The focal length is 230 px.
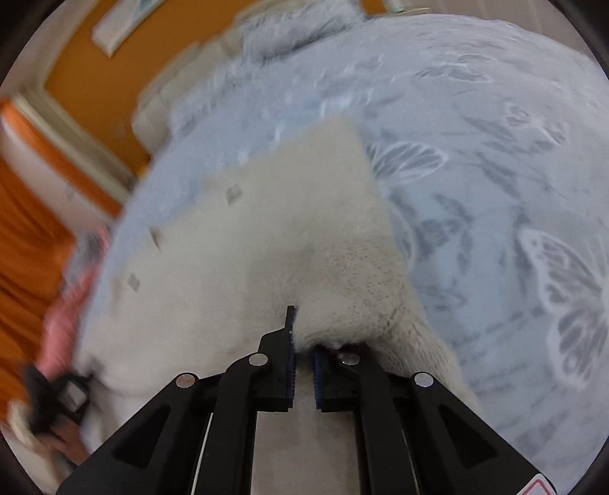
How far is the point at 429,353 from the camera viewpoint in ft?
0.257

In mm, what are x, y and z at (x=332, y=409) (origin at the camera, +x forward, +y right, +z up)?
(65, 9, -50)

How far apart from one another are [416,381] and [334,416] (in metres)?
0.045

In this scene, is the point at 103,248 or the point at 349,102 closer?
the point at 349,102

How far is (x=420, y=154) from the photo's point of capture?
0.144 metres

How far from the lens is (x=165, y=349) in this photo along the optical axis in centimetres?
17.7

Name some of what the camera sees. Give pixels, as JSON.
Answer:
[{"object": "pink cloth", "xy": [64, 312]}]

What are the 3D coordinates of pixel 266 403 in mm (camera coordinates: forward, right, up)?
(65, -13, -47)

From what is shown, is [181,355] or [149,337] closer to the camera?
[181,355]

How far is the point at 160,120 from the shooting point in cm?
119.1

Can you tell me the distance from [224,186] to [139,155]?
2072mm

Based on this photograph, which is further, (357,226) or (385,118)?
(385,118)

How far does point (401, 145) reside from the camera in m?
0.158

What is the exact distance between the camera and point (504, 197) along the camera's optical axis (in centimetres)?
9.6

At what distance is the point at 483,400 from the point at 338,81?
16.67 inches

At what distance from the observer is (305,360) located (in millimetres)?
96

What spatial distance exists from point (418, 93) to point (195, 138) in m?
0.765

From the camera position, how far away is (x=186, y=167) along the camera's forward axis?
507mm
